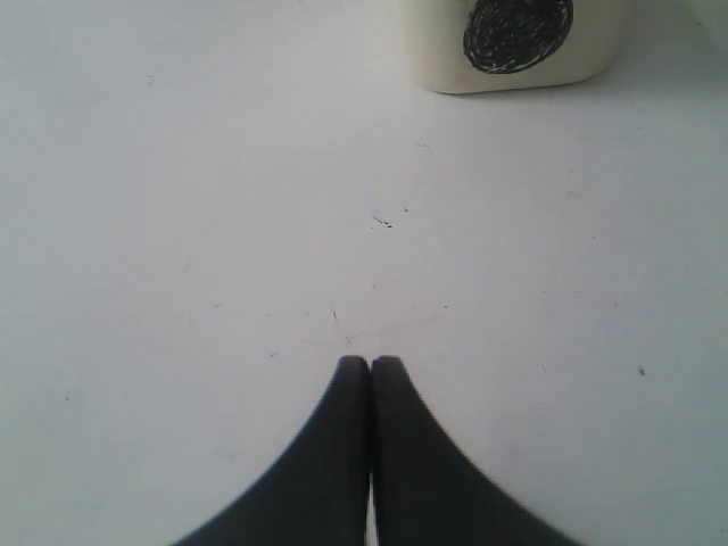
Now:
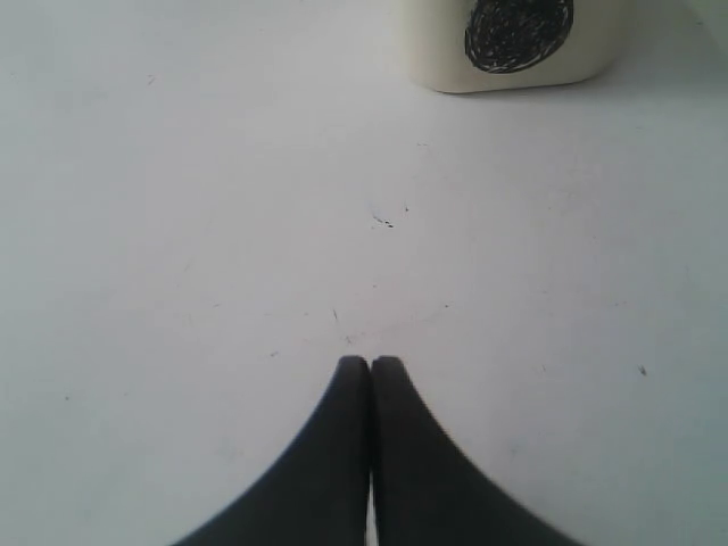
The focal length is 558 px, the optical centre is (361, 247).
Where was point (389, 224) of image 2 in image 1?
[388, 225]
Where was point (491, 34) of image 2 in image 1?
[491, 35]
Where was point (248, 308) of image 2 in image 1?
[248, 309]
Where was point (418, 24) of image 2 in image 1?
[417, 25]
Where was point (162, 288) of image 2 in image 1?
[162, 289]
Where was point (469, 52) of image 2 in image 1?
[468, 53]
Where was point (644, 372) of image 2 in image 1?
[643, 373]
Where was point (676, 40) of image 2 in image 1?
[676, 40]
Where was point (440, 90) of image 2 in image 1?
[440, 91]
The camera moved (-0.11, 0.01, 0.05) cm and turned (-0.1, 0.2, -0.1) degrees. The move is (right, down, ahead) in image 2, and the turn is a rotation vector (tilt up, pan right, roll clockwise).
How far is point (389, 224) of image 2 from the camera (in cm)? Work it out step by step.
Same point in image 1: (388, 225)
Lens distortion: small
Corrected for the turn = (388, 225) rotated by (0.1, -0.2, 0.1) degrees = (386, 224)
Disparity in x = 386 - 389 = -3 px, too small to triangulate
Depth by eye: about 32.2 cm
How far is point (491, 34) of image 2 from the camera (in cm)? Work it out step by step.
Same point in image 1: (491, 35)
Lens distortion: small
Corrected for the turn = (491, 35) rotated by (0.1, -0.2, 0.1) degrees = (489, 34)
Disparity in x = 489 - 491 = -2 px, too small to triangulate
Depth by eye: about 36.4 cm
